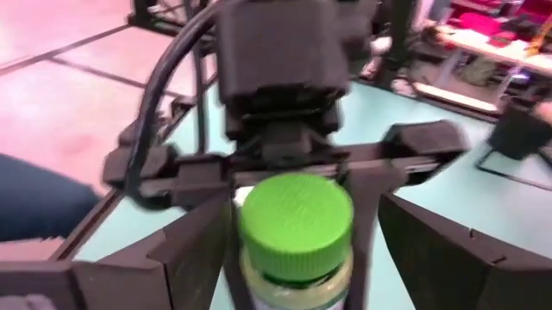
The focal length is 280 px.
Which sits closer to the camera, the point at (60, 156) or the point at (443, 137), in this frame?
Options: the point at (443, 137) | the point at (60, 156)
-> the point at (443, 137)
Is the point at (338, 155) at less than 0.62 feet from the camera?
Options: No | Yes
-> Yes
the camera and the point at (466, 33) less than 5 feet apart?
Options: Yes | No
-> No
